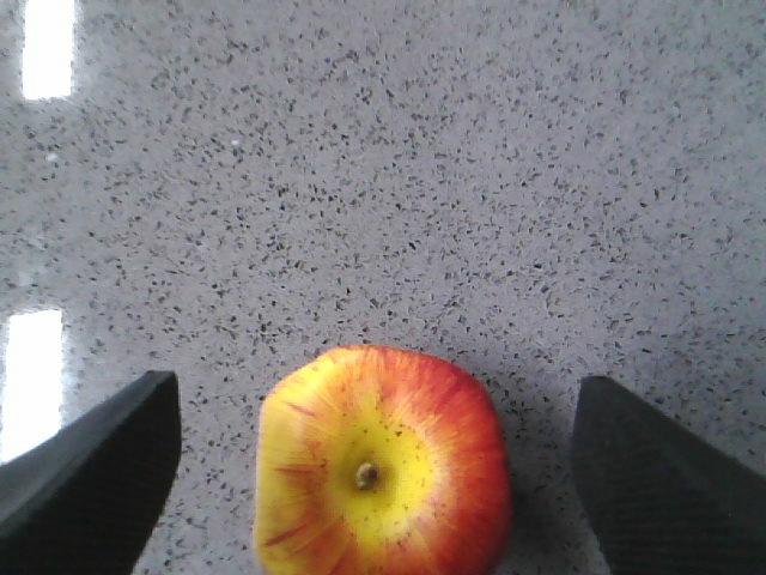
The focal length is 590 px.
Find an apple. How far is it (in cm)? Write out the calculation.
Position in the image: (381, 466)
Opposite edges: (256, 460), (506, 460)
Size in pixels = 506 − 256 = 250 px
Real size ≈ 5.8 cm
Distance from the camera = focal length × real size ÷ size in pixels = 590 × 5.8 ÷ 250 = 13.7 cm
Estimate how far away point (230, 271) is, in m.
0.213
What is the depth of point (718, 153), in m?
0.235
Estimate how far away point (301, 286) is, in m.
0.212
